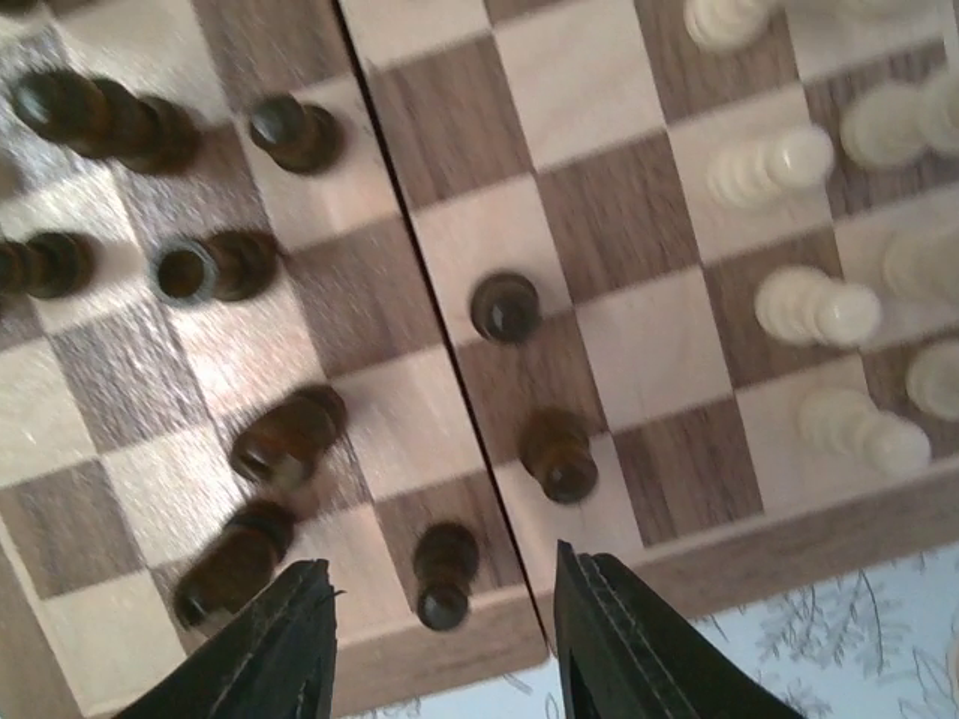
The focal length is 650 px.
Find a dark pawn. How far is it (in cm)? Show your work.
Location: (445, 557)
Endpoints: (417, 577), (474, 577)
Apparent span = 474 - 417 = 57 px
Real span ~ 1.2 cm
Depth = focal length * real span / apparent span = 650 * 1.2 / 57 = 13.7 cm
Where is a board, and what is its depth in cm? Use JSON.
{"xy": [48, 426], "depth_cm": 15.3}
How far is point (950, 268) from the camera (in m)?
0.125
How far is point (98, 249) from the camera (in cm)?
14.5
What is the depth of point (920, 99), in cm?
11.8
